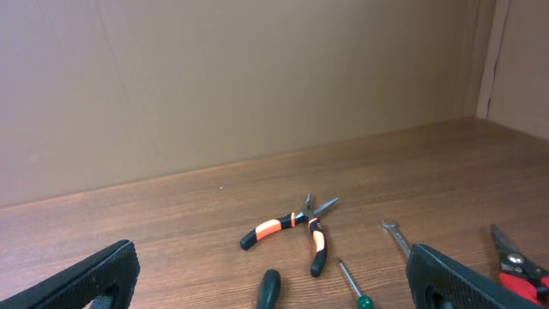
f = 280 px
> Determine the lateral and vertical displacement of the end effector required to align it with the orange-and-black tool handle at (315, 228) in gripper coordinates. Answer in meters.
right by 0.056 meters; down by 0.173 meters
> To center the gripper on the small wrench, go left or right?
right
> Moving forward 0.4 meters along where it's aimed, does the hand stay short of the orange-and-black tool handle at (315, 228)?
no
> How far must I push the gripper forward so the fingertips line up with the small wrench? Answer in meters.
0.225 meters
